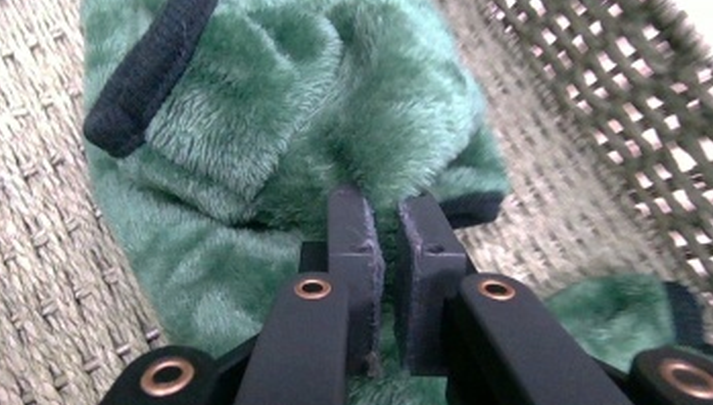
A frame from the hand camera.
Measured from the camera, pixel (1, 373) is 0.147 metres away.
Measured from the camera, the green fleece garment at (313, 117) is 0.126 metres away.
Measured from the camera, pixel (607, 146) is 0.188 metres away.
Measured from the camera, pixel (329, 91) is 0.127 metres away.
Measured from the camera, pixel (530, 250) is 0.185 metres away.
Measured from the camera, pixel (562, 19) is 0.176 metres away.
